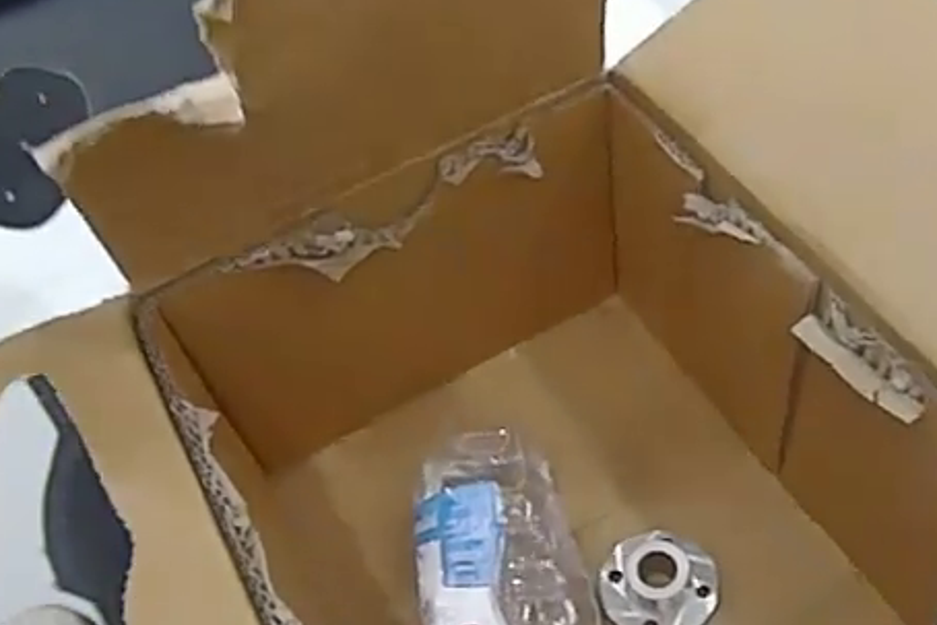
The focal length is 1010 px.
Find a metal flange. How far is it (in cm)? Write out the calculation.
Pixel: (661, 582)
Endpoints: (597, 587), (719, 587)
Apparent size = 719 − 597 = 122 px
Physical size ≈ 5.5 cm
Depth = focal length × physical size / apparent size = 1010 × 5.5 / 122 = 45.5 cm
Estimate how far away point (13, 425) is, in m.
0.102
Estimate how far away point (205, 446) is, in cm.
34.8
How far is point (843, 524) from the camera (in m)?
0.449
